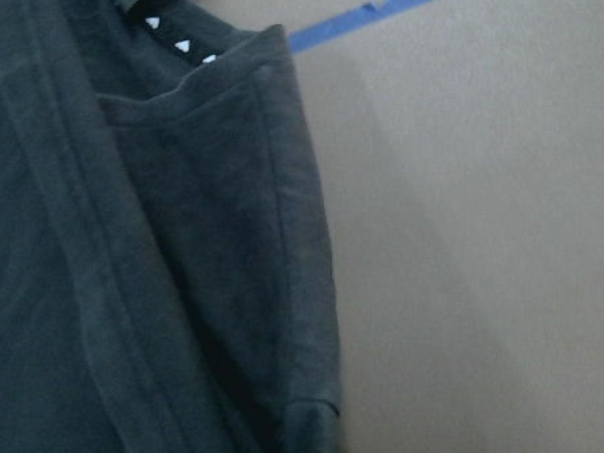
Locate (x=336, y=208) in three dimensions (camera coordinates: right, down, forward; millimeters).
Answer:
(13, -7, 228)

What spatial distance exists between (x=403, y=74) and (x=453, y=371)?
0.113 meters

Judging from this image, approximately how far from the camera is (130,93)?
25.0cm

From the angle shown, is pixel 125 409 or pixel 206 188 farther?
pixel 206 188

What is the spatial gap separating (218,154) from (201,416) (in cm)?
8.8

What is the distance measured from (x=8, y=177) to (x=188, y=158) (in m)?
0.082

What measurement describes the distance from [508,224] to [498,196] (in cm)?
1.1

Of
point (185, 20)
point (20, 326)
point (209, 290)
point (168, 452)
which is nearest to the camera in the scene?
point (168, 452)

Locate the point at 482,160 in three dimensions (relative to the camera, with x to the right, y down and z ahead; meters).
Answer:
(0.065, -0.024, 0.226)

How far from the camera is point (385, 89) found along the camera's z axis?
242mm

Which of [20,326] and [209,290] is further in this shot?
[20,326]

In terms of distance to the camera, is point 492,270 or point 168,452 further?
point 492,270

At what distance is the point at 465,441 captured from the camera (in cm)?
20.0

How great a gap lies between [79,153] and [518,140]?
158 mm

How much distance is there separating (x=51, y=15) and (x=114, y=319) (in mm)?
136

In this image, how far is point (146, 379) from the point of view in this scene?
19.0 centimetres

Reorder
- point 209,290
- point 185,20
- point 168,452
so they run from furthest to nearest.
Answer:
point 185,20
point 209,290
point 168,452

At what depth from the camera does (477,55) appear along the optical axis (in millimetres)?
239

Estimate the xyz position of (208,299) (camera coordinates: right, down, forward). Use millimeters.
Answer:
(-32, 25, 212)

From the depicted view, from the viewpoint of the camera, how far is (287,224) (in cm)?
20.2

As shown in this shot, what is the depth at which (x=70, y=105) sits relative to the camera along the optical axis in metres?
0.226

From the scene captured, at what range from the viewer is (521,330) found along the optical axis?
20.7 centimetres

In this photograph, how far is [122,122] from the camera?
234mm
